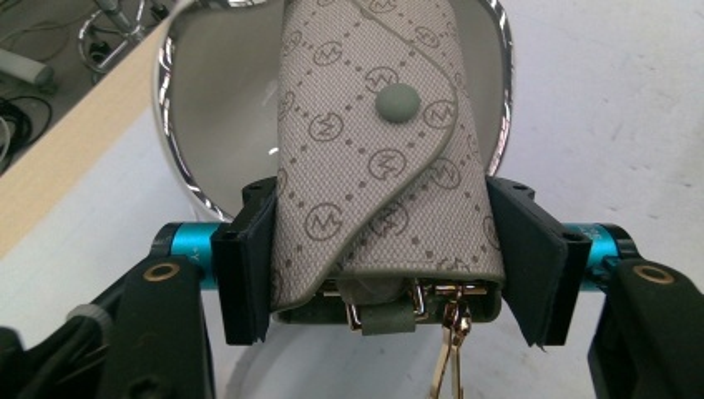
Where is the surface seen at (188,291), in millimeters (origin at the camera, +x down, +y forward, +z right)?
(16, 63, -29)

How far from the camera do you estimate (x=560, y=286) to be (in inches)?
2.83

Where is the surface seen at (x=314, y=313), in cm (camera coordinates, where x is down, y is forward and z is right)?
(2.7, 8.7, -0.9)

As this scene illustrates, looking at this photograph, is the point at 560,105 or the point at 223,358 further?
the point at 560,105

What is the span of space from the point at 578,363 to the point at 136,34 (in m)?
1.296

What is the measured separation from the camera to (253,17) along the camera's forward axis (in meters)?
0.139

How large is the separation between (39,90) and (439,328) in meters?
1.419

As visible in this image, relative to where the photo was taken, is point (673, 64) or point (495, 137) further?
point (673, 64)

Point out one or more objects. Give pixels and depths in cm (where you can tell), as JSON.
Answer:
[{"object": "shiny metal bowl", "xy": [178, 125], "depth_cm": 11.7}, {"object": "brass clip", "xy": [452, 331]}, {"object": "small grey patterned pouch", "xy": [379, 158]}]

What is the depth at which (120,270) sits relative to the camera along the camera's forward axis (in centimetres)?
20.0

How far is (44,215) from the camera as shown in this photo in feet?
0.717

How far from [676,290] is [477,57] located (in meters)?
0.106

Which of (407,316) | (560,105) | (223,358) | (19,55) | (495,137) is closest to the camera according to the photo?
(407,316)

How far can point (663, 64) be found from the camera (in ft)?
0.729

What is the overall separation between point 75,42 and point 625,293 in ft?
5.066

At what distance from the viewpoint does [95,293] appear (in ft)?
0.647

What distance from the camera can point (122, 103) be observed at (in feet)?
0.810

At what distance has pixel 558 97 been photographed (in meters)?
0.221
